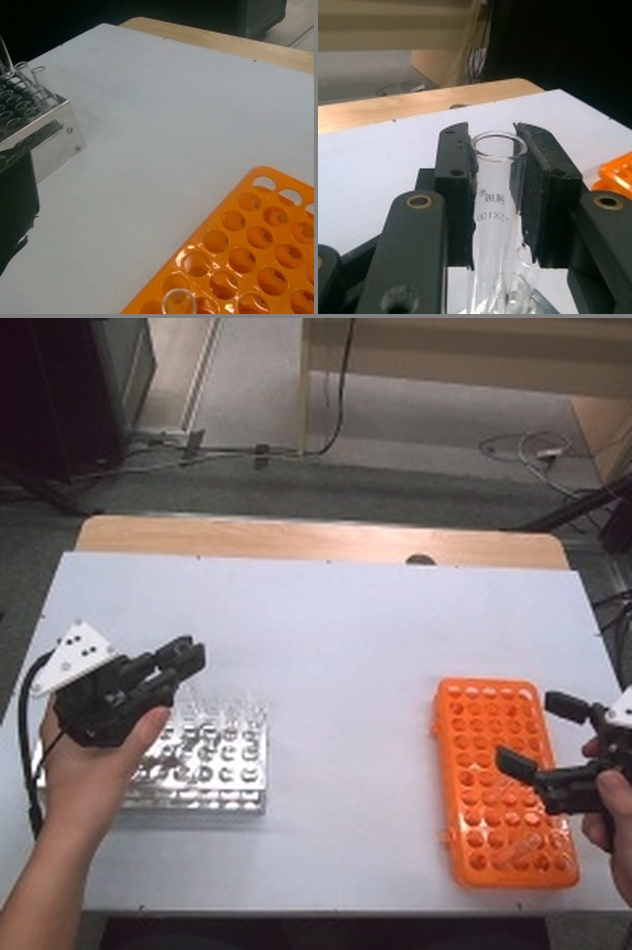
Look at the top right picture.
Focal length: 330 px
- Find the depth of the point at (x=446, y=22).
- 177.6 cm
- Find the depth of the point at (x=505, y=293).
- 10.0 cm
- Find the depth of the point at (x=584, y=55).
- 133.8 cm
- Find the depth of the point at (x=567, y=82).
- 142.0 cm
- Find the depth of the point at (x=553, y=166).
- 8.5 cm
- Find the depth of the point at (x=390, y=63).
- 231.9 cm
